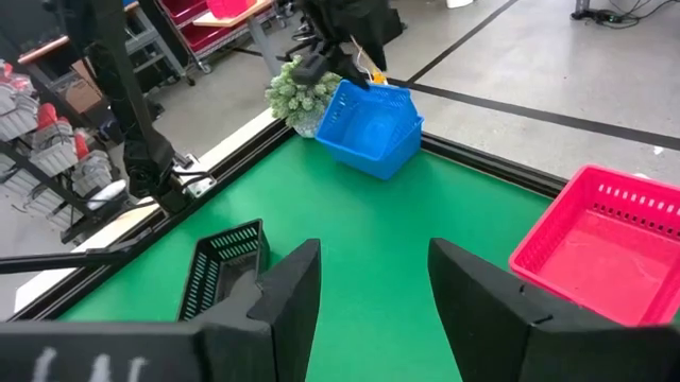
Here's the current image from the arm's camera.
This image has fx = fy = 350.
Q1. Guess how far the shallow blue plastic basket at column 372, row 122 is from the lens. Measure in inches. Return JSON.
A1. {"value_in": 24.4}

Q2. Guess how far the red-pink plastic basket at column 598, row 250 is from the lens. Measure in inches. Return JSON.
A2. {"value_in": 13.9}

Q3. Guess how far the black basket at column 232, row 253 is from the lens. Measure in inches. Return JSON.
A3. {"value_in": 20.9}

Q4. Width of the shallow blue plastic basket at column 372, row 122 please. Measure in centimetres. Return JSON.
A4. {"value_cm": 16.6}

